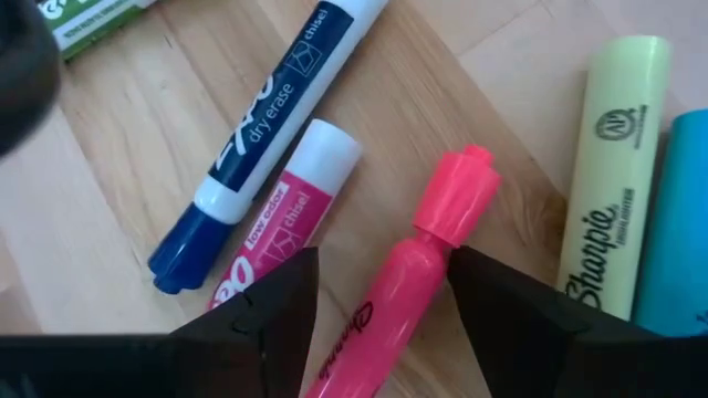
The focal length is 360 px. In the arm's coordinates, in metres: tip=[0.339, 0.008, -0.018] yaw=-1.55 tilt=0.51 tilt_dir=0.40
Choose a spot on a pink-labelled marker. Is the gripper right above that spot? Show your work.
Pink-labelled marker: at (283, 239)
Where the gripper would land: (389, 264)
Offset right in the image ≈ -0.029 m
Offset up in the image ≈ 0.008 m
Image right, in the arm's axes = (cos(yaw), sin(yaw)) = (cos(-1.55), sin(-1.55)) = (0.021, -1.000)
Image up, in the arm's axes = (-sin(yaw), cos(yaw)) = (1.000, 0.021)
Move = offset right × image right + offset up × image up = -0.029 × (0.021, -1.000) + 0.008 × (1.000, 0.021) = (0.007, 0.029) m
Target = tip + move = (0.339, 0.008) + (0.007, 0.029) = (0.346, 0.037) m
Distance to move = √(0.007² + 0.029²) = 0.030 m
Lined up (within 0.02 m)? 0.030 ≥ 0.02, so no
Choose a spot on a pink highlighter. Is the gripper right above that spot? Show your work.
Pink highlighter: at (425, 275)
Where the gripper would land: (389, 264)
Offset right in the image ≈ 0.011 m
Offset up in the image ≈ -0.002 m
Image right, in the arm's axes = (cos(yaw), sin(yaw)) = (cos(-1.55), sin(-1.55)) = (0.021, -1.000)
Image up, in the arm's axes = (-sin(yaw), cos(yaw)) = (1.000, 0.021)
Move = offset right × image right + offset up × image up = 0.011 × (0.021, -1.000) + (-0.002) × (1.000, 0.021) = (-0.002, -0.011) m
Target = tip + move = (0.339, 0.008) + (-0.002, -0.011) = (0.337, -0.003) m
Distance to move = √((-0.002)² + (-0.011)²) = 0.011 m
Lined up (within 0.02 m)? 0.011 < 0.02, so yes
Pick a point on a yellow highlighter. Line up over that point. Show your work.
Yellow highlighter: at (614, 189)
Where the gripper would land: (389, 264)
Offset right in the image ≈ 0.058 m
Offset up in the image ≈ 0.020 m
Image right, in the arm's axes = (cos(yaw), sin(yaw)) = (cos(-1.55), sin(-1.55)) = (0.021, -1.000)
Image up, in the arm's axes = (-sin(yaw), cos(yaw)) = (1.000, 0.021)
Move = offset right × image right + offset up × image up = 0.058 × (0.021, -1.000) + 0.020 × (1.000, 0.021) = (0.021, -0.058) m
Target = tip + move = (0.339, 0.008) + (0.021, -0.058) = (0.360, -0.050) m
Distance to move = √(0.021² + (-0.058)²) = 0.062 m
Lined up before moving (within 0.02 m)? 0.062 ≥ 0.02, so no
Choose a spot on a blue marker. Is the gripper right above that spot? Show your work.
Blue marker: at (266, 144)
Where the gripper would land: (389, 264)
Offset right in the image ≈ -0.034 m
Offset up in the image ≈ 0.036 m
Image right, in the arm's axes = (cos(yaw), sin(yaw)) = (cos(-1.55), sin(-1.55)) = (0.021, -1.000)
Image up, in the arm's axes = (-sin(yaw), cos(yaw)) = (1.000, 0.021)
Move = offset right × image right + offset up × image up = -0.034 × (0.021, -1.000) + 0.036 × (1.000, 0.021) = (0.035, 0.035) m
Target = tip + move = (0.339, 0.008) + (0.035, 0.035) = (0.374, 0.043) m
Distance to move = √(0.035² + 0.035²) = 0.049 m
Lined up (within 0.02 m)? 0.049 ≥ 0.02, so no
